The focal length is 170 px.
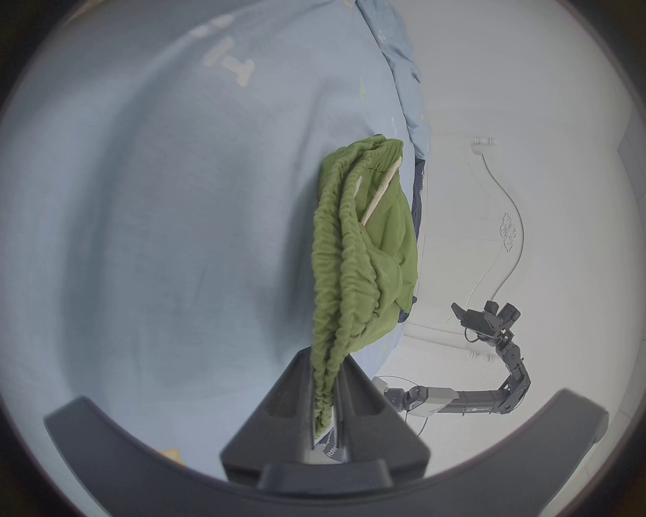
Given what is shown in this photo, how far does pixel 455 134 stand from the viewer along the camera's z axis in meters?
0.931

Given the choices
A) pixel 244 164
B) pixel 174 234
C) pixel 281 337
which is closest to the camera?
pixel 174 234

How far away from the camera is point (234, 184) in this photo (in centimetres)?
8.1

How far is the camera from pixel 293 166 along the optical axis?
0.372 ft

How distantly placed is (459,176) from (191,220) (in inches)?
53.21

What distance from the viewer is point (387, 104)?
29.6 centimetres

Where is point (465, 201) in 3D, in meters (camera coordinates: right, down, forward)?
(0.866, -0.349, 0.849)

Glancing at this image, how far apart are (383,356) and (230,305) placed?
61.0 cm

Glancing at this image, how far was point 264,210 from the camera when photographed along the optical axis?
10.1 centimetres

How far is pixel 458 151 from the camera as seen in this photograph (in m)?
0.909

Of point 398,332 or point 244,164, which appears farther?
point 398,332

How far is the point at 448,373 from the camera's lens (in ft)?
2.263

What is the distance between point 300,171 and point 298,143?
0.070 ft

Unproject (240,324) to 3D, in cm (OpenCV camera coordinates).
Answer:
(-4.9, 3.9, 9.5)

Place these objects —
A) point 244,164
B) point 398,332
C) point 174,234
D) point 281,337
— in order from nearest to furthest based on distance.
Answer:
point 174,234
point 244,164
point 281,337
point 398,332

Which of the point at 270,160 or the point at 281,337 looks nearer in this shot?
the point at 270,160

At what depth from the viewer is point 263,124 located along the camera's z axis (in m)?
0.086

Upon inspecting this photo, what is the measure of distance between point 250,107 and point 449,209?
117.7 centimetres

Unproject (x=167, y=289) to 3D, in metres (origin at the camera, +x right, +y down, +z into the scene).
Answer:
(-0.069, 0.014, 0.061)

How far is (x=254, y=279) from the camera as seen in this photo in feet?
0.333

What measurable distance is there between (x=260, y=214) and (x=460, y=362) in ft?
3.616

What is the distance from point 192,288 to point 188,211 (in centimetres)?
3.6
